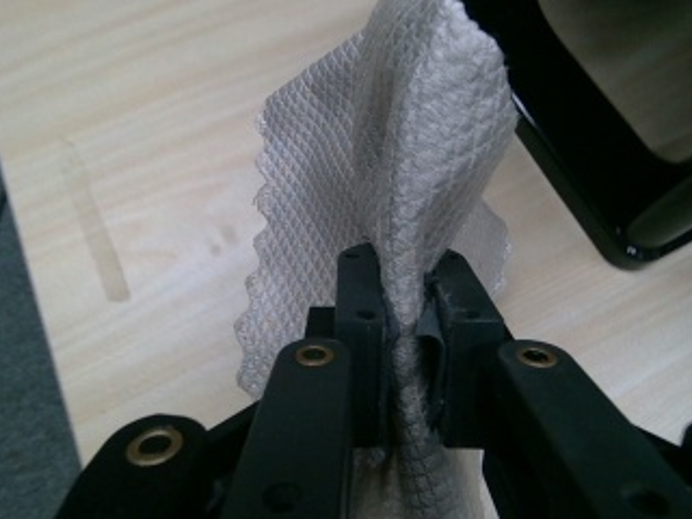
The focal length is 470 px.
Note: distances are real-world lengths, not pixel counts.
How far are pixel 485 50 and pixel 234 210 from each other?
0.480ft

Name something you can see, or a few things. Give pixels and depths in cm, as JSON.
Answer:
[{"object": "white textured cloth", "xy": [405, 141], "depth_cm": 8.7}]

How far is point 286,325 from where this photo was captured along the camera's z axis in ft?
0.573

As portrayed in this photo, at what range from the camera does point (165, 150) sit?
21.9cm

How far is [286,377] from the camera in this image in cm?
6.8

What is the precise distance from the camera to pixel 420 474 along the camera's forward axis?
87mm

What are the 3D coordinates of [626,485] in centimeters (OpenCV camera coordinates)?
(2.9, 2.4, 4.8)

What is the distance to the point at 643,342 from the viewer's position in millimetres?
182

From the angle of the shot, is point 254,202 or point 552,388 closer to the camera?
point 552,388

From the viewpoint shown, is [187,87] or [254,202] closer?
[254,202]

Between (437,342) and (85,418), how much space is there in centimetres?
16.1

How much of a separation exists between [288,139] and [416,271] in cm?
12.0

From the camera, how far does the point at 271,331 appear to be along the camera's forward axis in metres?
0.178

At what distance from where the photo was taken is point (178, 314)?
195mm

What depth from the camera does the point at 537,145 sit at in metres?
0.207

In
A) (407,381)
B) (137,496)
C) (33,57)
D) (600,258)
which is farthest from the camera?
(33,57)

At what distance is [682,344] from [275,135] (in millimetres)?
185

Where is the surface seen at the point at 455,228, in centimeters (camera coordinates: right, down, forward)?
(2.4, -0.7, 10.1)
